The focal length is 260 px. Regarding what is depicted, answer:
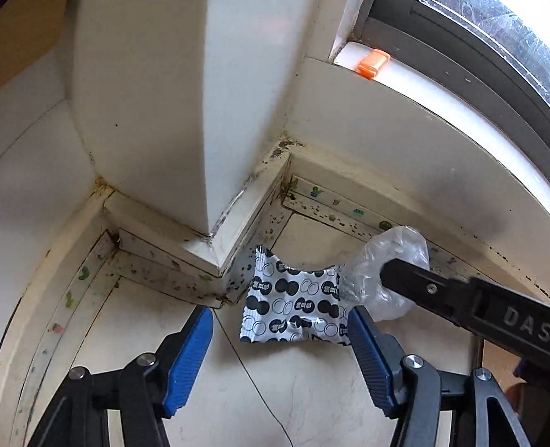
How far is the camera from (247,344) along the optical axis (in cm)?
13.6

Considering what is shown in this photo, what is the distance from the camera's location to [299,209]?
0.19m

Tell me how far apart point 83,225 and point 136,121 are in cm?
7.9

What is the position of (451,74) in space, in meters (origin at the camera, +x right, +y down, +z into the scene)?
(0.164, -0.145, 0.168)

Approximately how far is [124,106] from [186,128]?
2.7 centimetres

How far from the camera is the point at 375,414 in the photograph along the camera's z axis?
121 millimetres

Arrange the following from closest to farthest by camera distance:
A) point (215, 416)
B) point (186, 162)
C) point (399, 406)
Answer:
point (399, 406) < point (186, 162) < point (215, 416)

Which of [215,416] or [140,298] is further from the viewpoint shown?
[140,298]

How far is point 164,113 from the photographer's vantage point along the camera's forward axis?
2.66 inches

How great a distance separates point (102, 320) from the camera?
12.4cm

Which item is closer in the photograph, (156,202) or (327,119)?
(156,202)

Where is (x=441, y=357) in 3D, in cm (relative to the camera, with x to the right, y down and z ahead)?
(13.1, 10.1, 14.8)

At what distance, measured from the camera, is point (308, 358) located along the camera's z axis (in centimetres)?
13.7

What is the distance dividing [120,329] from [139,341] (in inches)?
0.59

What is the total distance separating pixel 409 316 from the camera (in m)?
0.16

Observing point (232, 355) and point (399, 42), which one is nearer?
point (232, 355)

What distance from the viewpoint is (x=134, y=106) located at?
0.07m

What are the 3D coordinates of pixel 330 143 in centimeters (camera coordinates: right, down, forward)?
(3.8, -5.5, 16.7)

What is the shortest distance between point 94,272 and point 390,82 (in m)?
0.21

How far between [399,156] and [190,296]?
6.34 inches

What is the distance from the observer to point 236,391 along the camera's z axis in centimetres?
12.0

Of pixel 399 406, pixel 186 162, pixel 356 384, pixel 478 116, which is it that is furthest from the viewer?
pixel 478 116

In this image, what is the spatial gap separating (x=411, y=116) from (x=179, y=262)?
0.16 m
